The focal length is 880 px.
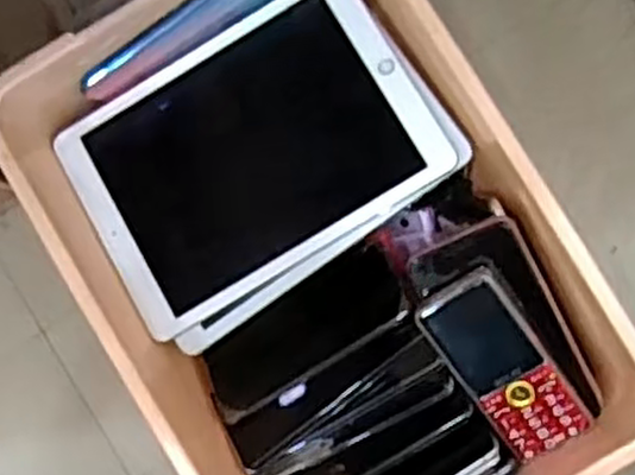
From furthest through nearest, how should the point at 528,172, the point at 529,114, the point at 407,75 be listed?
the point at 529,114 > the point at 407,75 > the point at 528,172

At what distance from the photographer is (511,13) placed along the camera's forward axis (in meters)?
0.721

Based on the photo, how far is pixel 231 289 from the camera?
23.74 inches

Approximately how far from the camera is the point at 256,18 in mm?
620

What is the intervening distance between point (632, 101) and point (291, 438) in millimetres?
383

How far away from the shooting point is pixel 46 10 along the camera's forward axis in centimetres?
75.0

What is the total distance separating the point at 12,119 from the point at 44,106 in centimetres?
2.4

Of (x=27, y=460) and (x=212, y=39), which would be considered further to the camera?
(x=27, y=460)

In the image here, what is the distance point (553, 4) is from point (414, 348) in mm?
324

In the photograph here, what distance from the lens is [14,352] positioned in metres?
0.754

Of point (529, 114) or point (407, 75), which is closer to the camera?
point (407, 75)

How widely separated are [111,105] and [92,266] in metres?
0.115

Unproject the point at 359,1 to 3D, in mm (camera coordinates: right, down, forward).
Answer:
(29, -163, 606)

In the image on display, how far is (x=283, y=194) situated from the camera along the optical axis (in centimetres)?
61.1

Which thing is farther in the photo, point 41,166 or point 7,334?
point 7,334

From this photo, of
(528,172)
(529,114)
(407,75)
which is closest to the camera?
(528,172)

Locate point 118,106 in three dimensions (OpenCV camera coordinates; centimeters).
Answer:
(-14.0, -9.3, 62.4)

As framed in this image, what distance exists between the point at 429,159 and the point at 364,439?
194 millimetres

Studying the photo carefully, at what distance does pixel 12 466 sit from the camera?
0.758 metres

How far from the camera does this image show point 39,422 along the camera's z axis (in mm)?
755

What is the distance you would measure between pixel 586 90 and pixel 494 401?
28.5 cm

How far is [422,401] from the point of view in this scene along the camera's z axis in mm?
584

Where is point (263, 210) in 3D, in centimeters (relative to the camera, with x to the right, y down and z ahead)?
(-3.8, -1.9, 61.3)
